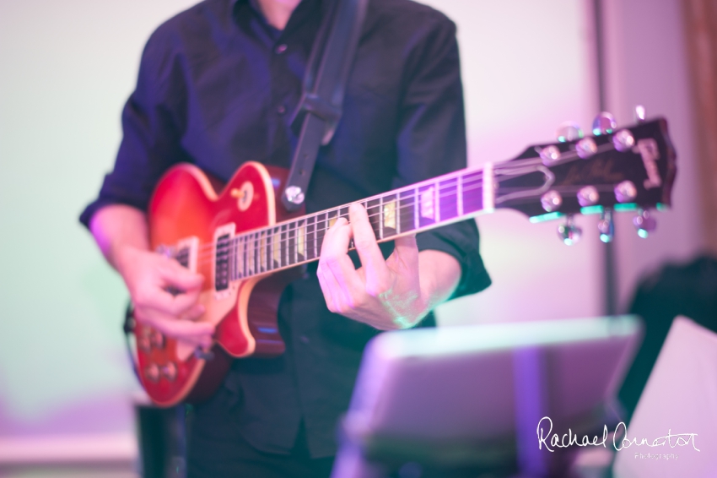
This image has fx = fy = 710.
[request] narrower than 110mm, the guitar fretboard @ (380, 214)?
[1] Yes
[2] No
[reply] [1]
